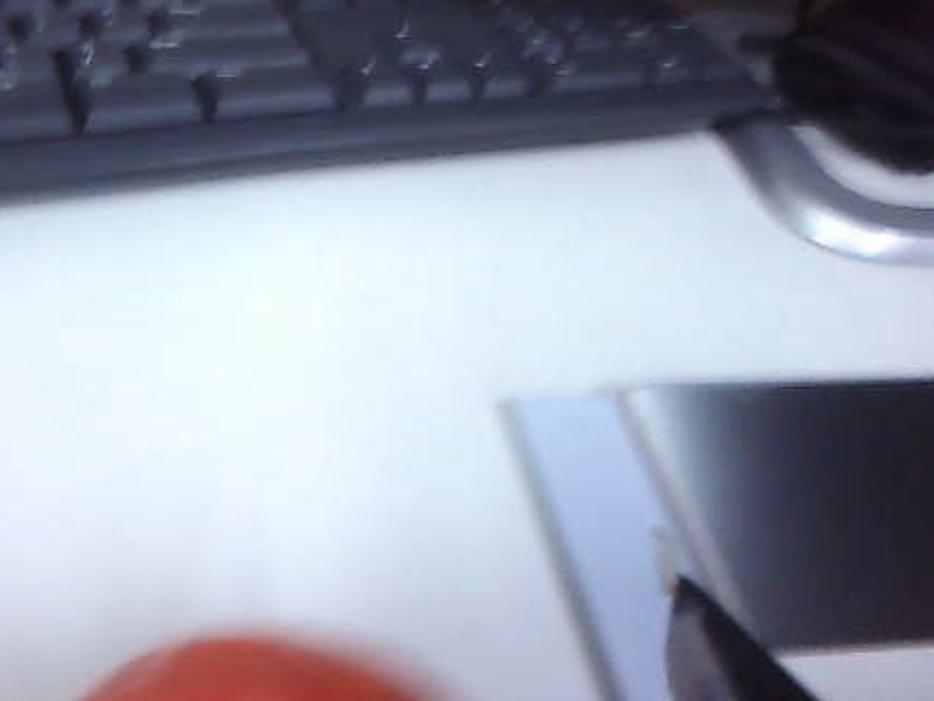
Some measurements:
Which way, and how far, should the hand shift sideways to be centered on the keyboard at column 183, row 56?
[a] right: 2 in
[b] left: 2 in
[b] left: 2 in
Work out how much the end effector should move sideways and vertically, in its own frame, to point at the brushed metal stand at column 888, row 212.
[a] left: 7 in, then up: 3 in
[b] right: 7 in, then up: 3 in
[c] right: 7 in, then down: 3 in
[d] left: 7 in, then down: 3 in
[c] right: 7 in, then down: 3 in
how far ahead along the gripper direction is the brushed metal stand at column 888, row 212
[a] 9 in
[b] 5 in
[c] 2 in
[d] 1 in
[a] 9 in
